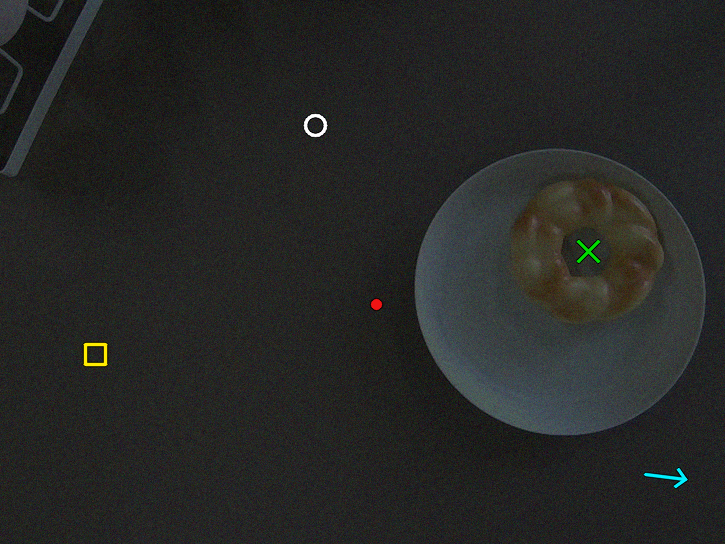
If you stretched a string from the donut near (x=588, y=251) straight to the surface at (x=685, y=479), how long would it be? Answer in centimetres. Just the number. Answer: 17.5
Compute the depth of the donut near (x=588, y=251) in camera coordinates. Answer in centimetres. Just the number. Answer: 38.7
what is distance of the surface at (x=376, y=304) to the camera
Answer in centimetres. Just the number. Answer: 39.8
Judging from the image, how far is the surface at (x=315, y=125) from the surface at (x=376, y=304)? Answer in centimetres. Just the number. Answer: 14.9
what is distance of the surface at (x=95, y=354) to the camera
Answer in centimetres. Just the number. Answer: 40.8
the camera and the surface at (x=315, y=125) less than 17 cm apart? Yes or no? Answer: No
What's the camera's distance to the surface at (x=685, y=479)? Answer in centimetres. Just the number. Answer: 37.1
